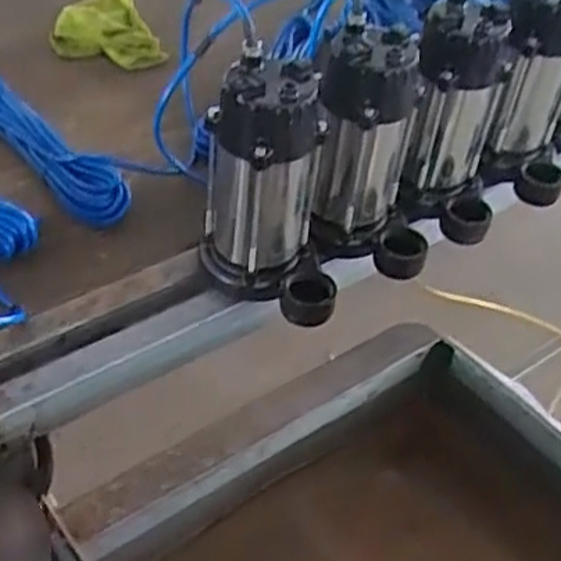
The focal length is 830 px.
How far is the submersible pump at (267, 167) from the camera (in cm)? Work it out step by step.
Opposite edges: (261, 42), (281, 311)
Actual size ≈ 26.2 cm
Size in pixels = sqrt((281 - 261)^2 + (311 - 42)^2) = 270 px
Distance = focal length * actual size / size in pixels = 830 * 26.2 / 270 = 80.5 cm
